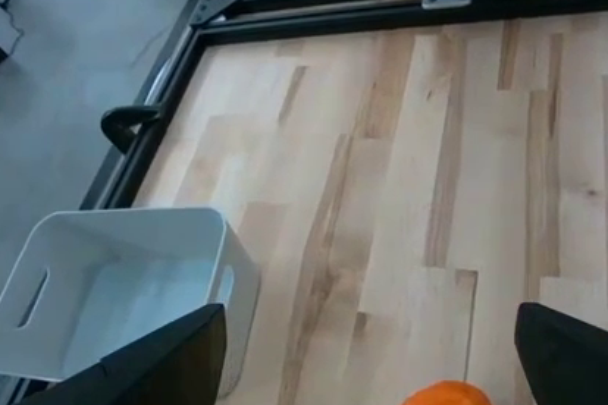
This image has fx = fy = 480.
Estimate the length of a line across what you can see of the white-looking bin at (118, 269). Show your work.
Real span ≈ 21.1 cm
Edge pixels: (6, 284), (255, 305)
Apparent span = √((255 - 6)² + (305 - 284)²) = 250 px
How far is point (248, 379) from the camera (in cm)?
37.5
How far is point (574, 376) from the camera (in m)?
0.09
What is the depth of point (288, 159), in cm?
47.3
